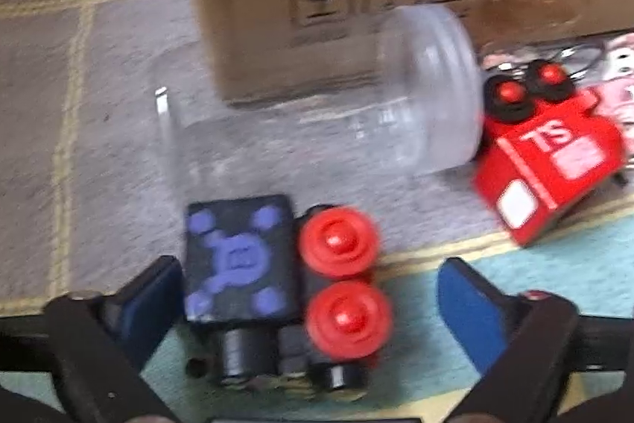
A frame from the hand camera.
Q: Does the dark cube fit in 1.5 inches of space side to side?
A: yes
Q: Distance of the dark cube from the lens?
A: Roughly 5.2 inches.
